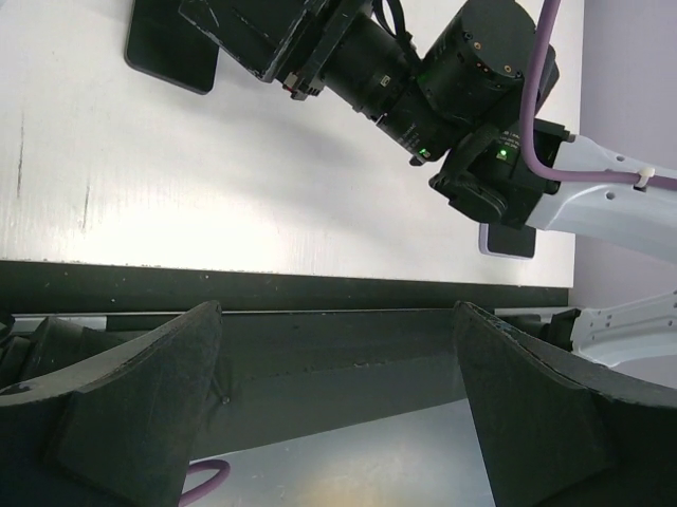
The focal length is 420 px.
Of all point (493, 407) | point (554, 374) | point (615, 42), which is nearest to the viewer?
point (554, 374)

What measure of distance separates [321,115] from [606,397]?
0.417 meters

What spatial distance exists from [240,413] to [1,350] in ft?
0.764

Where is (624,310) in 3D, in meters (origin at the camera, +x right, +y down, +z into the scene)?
(0.333, 0.059, 0.482)

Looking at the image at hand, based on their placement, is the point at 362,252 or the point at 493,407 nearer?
the point at 493,407

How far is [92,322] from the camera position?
309mm

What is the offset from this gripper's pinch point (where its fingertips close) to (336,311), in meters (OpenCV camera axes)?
(-0.003, 0.039, 0.312)

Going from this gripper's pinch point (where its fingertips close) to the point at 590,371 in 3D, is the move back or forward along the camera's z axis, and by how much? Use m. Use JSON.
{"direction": "back", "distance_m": 0.067}

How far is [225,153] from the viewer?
0.373 m

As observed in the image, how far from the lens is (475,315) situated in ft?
0.407

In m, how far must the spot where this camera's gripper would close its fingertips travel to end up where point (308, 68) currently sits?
0.180

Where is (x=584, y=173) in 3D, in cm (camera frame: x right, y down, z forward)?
(17.0, -6.0, 28.7)

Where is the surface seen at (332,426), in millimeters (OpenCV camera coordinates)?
(-9, 182, 454)

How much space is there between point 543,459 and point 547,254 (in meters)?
0.765

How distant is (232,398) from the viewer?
0.380 metres

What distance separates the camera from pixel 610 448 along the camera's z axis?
6.1 cm

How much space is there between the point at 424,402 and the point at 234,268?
32.4cm

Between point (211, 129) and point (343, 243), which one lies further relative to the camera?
point (343, 243)

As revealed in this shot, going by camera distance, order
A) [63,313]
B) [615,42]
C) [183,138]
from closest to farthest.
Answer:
[63,313] → [183,138] → [615,42]

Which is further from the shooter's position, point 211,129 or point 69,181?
point 211,129

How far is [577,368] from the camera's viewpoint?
84 mm

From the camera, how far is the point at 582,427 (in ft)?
0.224

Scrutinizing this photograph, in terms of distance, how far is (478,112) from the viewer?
0.266 metres

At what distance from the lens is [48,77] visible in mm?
290

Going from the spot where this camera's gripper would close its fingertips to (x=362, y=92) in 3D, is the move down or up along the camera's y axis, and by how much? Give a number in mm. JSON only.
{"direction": "up", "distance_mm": 125}

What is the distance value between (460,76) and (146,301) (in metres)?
0.287

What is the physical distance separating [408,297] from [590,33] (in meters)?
0.774
